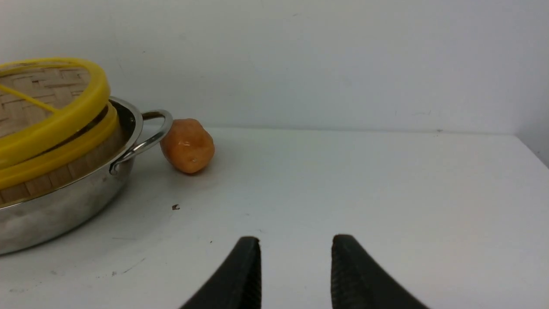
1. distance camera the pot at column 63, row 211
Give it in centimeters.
Approx. 36.3 cm.
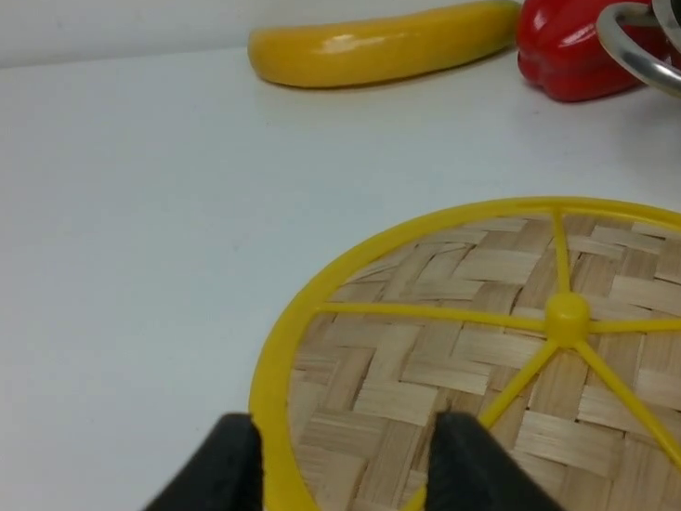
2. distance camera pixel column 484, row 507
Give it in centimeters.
Approx. 8.8 cm.
